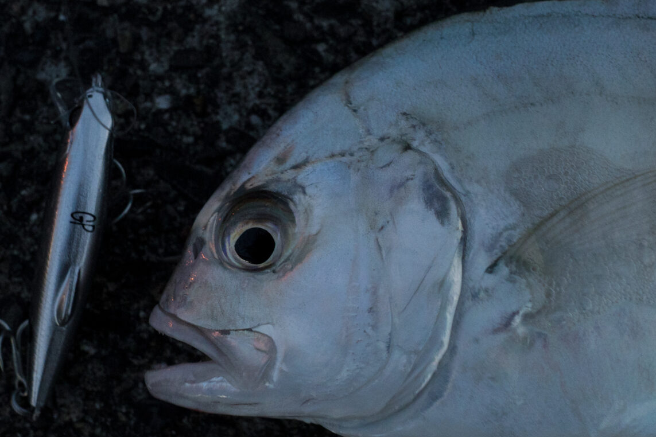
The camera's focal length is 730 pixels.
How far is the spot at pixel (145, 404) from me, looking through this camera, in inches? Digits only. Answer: 8.4
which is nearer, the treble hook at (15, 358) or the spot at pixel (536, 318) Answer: spot at pixel (536, 318)
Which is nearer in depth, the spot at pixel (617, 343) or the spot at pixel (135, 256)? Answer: spot at pixel (617, 343)
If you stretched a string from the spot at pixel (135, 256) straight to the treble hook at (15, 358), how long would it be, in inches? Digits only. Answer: 1.7
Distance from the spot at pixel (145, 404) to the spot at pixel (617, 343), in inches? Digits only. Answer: 5.2
